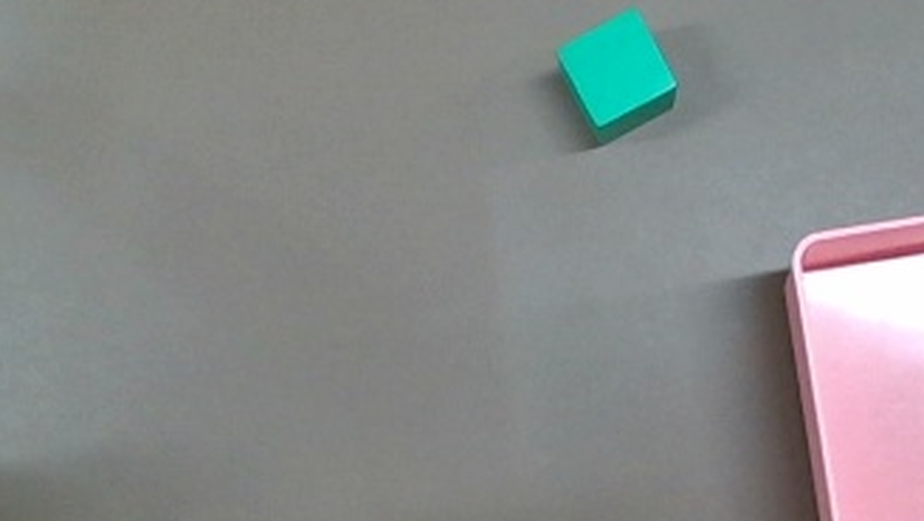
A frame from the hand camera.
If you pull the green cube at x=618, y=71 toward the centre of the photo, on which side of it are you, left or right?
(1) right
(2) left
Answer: 2
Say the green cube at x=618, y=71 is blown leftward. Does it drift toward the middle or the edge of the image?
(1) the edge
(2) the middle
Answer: 2
